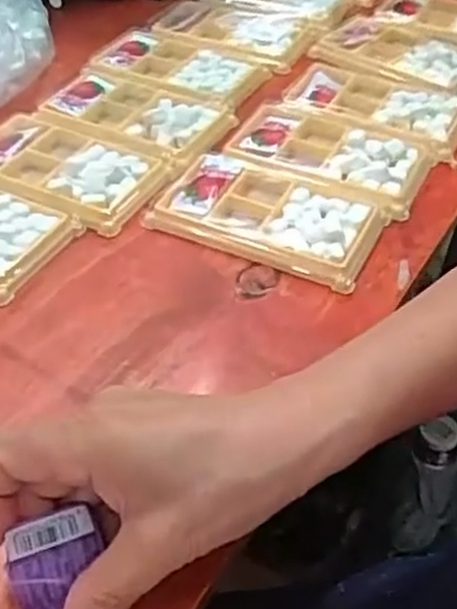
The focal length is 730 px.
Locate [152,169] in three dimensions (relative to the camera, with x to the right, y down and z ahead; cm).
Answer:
(-5.1, -9.1, 48.8)

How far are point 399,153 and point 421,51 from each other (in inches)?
5.90

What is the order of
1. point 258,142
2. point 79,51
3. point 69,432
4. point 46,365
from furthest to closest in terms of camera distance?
point 79,51 → point 258,142 → point 46,365 → point 69,432

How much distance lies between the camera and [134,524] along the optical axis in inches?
10.44

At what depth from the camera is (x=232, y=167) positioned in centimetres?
48.4

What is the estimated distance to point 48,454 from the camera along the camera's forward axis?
263mm

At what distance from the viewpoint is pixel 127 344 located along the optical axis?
390mm

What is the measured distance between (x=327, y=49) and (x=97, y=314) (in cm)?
34.1

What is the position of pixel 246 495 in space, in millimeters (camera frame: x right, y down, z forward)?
(6, 69, 266)

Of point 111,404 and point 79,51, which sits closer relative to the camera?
point 111,404

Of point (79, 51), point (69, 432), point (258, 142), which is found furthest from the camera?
point (79, 51)

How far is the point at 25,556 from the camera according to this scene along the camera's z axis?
0.934ft

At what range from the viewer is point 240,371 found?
0.38 meters

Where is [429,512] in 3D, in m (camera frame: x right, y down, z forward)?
(0.119, 0.123, 0.439)

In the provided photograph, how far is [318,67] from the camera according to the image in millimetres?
585

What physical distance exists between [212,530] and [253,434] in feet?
0.12

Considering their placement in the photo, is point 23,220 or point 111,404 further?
point 23,220

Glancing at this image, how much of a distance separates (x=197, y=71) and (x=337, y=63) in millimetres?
116

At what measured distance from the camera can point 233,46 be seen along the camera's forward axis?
1.998 feet

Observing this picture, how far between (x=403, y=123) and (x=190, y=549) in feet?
1.20

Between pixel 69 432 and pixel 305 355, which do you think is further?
pixel 305 355

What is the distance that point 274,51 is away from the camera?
0.61 metres

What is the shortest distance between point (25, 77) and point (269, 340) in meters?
0.33
